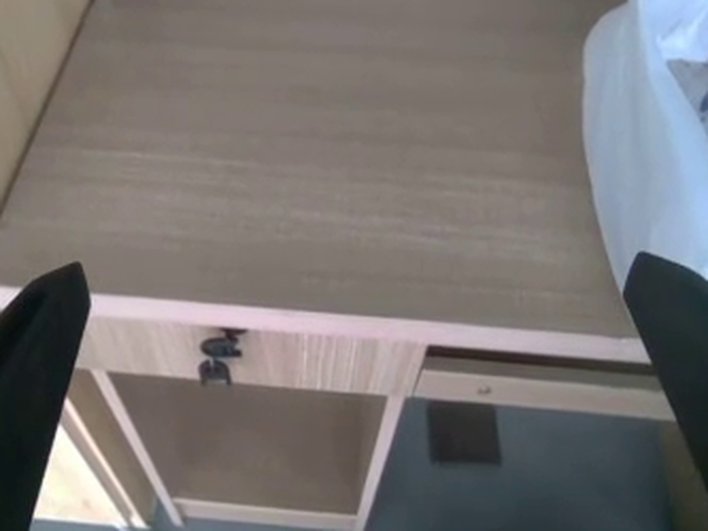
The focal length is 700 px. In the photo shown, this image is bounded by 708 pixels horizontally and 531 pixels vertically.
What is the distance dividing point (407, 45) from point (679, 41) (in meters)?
0.21

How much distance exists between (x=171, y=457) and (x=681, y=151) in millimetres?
731

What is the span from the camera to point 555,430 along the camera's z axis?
3.830ft

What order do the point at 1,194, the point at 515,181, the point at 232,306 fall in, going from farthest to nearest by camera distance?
the point at 515,181 → the point at 1,194 → the point at 232,306

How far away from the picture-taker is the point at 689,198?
397 mm

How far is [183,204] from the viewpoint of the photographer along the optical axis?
1.604ft

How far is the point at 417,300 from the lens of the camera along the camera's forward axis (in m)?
0.46

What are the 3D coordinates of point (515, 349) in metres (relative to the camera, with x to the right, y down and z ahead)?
(0.104, 0.055, 0.464)

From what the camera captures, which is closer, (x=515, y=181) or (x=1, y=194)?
(x=1, y=194)

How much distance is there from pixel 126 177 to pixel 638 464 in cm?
96.9

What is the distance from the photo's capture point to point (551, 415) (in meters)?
1.19

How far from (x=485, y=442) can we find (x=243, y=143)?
77.8 centimetres

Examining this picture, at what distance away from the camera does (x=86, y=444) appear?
0.71 meters

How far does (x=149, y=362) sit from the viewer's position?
527mm

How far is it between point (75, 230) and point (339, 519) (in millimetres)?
646

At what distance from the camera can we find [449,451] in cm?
112.8

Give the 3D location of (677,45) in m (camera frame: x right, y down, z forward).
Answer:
(0.255, -0.174, 0.596)

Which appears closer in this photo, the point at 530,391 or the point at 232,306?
the point at 232,306

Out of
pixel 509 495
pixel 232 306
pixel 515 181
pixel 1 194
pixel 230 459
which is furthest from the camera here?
pixel 509 495

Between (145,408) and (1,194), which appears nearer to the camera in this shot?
(1,194)

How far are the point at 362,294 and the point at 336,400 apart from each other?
0.61m

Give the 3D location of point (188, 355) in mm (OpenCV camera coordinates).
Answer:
(-123, 67, 507)

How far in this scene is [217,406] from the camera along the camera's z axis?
3.306 ft
